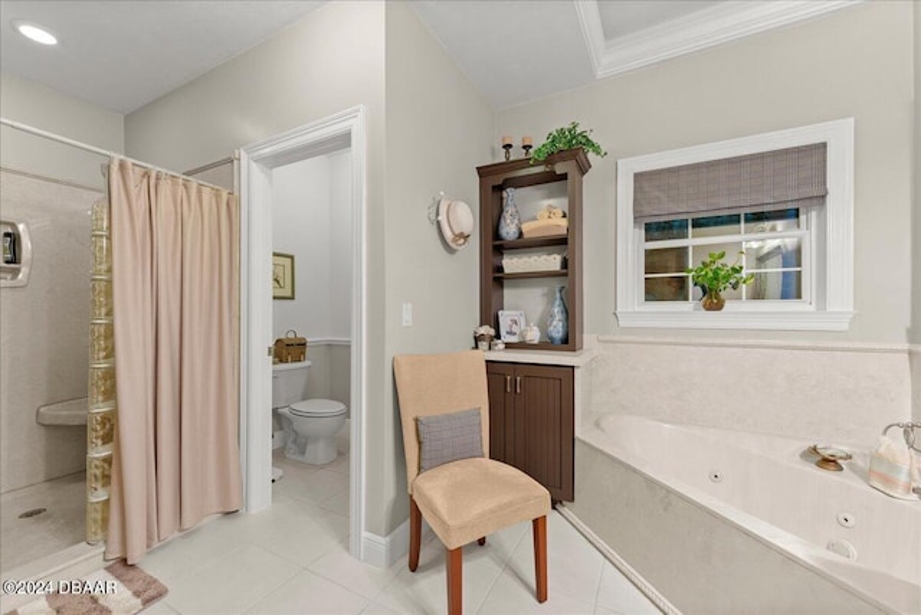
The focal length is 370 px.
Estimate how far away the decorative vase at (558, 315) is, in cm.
245.5
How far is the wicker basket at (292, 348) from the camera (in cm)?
333.8
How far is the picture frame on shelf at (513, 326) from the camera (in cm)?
264.5
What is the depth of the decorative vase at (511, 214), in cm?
258.4
